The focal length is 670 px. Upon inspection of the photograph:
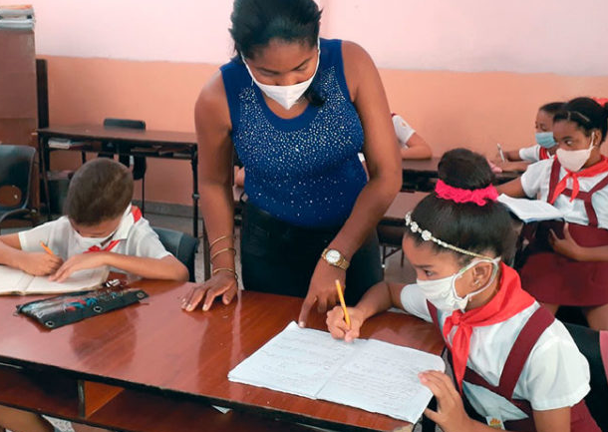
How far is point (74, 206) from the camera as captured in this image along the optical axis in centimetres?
165

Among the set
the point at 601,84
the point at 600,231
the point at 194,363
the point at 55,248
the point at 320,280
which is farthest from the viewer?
the point at 601,84

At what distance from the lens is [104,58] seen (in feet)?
18.1

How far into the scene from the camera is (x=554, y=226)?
245cm

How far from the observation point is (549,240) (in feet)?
7.86

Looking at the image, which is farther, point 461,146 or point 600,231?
point 461,146

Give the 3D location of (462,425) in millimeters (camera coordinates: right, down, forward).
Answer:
(260, 342, 1087)

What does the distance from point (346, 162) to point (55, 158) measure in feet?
16.0

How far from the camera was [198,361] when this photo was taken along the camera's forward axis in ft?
3.80

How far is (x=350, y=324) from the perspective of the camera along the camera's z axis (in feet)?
4.13

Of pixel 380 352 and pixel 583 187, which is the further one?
pixel 583 187

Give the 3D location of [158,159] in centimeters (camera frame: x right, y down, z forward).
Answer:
(-118, -46, 548)

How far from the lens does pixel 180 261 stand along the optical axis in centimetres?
178

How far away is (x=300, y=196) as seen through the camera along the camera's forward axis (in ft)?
4.90

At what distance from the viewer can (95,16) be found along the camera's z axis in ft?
18.0

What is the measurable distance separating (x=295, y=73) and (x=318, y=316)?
493 mm

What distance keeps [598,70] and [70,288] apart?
3.74 metres

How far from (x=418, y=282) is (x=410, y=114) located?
353 cm

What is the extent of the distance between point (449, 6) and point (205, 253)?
2.63m

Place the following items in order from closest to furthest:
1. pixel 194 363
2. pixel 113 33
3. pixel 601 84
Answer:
pixel 194 363 → pixel 601 84 → pixel 113 33

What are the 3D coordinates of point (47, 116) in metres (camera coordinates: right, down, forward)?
(-2.16, -0.84, 5.67)

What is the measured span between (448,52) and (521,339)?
3645 mm

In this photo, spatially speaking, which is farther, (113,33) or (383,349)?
(113,33)
